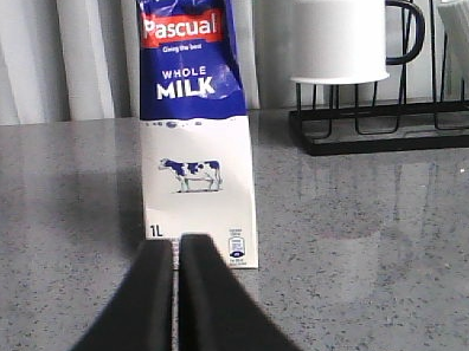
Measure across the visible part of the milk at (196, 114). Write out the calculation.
Actual span ≈ 6.7 cm
Opposite edges: (140, 118), (248, 112)
Span in pixels = sqrt((248 - 140)^2 + (118 - 112)^2) = 108 px
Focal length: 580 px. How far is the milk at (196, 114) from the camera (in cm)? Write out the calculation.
Depth = focal length * actual span / span in pixels = 580 * 6.7 / 108 = 36.0 cm
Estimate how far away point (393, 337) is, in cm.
31.4
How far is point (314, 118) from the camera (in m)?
0.700
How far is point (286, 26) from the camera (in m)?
0.784
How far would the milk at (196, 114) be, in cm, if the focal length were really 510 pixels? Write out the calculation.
Depth = focal length * actual span / span in pixels = 510 * 6.7 / 108 = 31.6 cm
